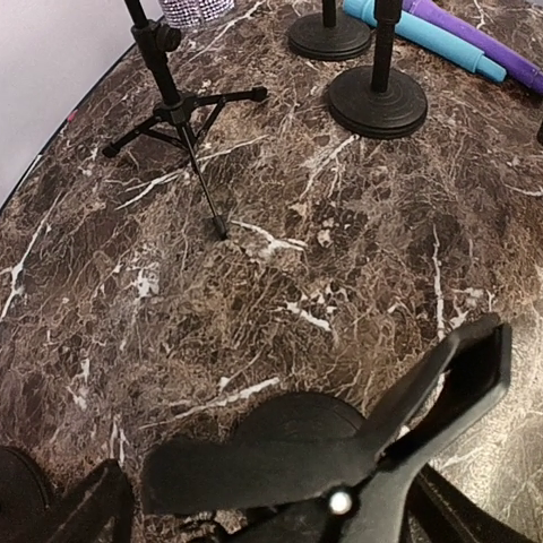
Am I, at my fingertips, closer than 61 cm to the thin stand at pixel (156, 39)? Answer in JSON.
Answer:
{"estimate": true}
